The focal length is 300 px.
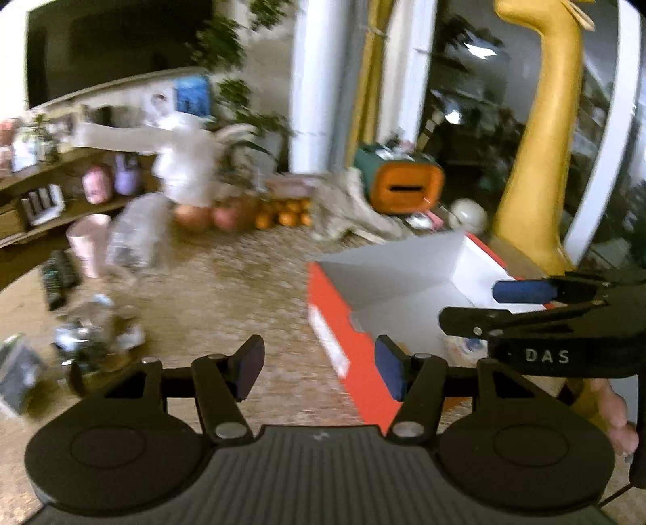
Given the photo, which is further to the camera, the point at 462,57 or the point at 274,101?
the point at 462,57

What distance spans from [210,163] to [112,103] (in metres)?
1.585

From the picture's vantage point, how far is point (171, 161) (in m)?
0.429

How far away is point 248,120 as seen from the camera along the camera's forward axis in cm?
151.4

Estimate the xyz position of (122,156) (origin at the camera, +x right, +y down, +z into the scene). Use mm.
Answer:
(-1077, -606, 1309)

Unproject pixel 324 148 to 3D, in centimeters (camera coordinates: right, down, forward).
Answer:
(2.8, -71.5, 170.9)

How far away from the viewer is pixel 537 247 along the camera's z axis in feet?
2.021

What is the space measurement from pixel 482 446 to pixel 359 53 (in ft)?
5.789

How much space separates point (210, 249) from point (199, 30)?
1.524 meters

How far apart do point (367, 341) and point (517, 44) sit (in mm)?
3084

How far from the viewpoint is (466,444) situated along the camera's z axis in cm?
5.0

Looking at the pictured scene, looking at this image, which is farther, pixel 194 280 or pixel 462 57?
pixel 462 57

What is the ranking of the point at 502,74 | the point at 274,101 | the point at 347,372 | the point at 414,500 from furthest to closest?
the point at 502,74 → the point at 274,101 → the point at 347,372 → the point at 414,500

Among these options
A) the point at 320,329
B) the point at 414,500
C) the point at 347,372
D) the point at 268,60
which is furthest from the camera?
the point at 268,60

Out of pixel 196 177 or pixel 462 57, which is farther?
pixel 462 57

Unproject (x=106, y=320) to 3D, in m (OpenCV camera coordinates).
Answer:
(-0.293, 0.071, 0.336)

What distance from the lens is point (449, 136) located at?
7.403 feet

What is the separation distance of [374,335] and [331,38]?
159.5 centimetres

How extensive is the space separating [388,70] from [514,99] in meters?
1.741

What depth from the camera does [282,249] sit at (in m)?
0.563

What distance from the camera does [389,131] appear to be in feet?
5.230

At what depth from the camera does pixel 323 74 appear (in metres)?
1.429

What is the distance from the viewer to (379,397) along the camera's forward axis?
264mm
